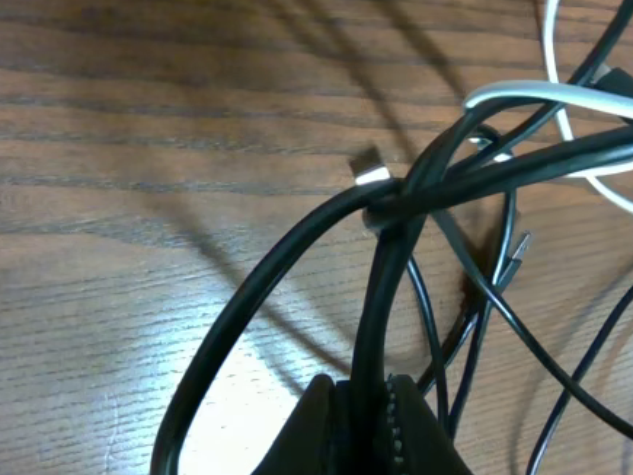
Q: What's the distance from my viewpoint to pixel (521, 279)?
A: About 0.209 metres.
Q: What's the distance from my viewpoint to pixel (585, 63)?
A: About 0.182 metres.
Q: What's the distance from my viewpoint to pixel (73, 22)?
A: About 0.143 metres.
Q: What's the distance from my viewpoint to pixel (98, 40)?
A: About 0.146 metres.
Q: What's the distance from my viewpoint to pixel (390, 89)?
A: About 0.172 metres.
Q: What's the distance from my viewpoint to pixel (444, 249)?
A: About 0.194 metres.
